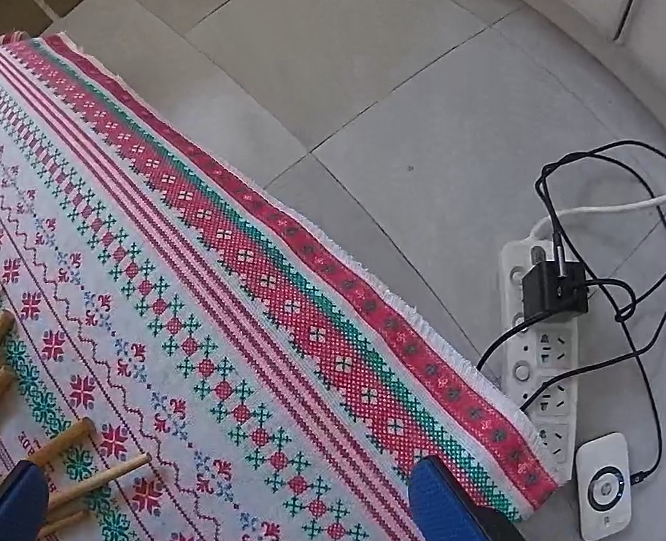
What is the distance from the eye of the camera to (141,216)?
0.602 feet

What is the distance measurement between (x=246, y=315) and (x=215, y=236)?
1.50 inches

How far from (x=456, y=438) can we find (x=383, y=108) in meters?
0.40

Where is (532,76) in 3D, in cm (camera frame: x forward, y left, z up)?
(45.7, -24.3, 23.0)

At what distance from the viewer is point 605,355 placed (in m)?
0.36

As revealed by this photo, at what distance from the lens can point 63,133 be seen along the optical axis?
0.21 meters

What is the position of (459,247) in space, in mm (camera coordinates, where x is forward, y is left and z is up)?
(422, -122, 24)

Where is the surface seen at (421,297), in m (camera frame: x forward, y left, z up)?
(0.418, -0.083, -0.024)

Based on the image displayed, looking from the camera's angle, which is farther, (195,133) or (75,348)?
(195,133)

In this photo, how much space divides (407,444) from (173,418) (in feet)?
0.29

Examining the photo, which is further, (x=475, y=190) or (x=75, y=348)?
(x=475, y=190)

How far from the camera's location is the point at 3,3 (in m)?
0.74

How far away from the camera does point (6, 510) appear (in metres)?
0.07

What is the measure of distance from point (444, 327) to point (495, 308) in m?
0.05

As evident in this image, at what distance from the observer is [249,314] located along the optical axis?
0.539 feet

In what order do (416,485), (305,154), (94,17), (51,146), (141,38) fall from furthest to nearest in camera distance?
1. (94,17)
2. (141,38)
3. (305,154)
4. (51,146)
5. (416,485)

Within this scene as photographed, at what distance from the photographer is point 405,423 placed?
0.15m

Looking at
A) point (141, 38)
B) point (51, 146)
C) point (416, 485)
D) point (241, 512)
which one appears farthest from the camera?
point (141, 38)

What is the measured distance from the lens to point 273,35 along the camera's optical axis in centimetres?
52.8

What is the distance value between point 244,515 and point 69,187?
17.7cm

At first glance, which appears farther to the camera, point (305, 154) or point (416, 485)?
point (305, 154)

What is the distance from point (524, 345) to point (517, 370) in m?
0.02

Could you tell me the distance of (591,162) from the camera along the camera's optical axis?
16.51 inches
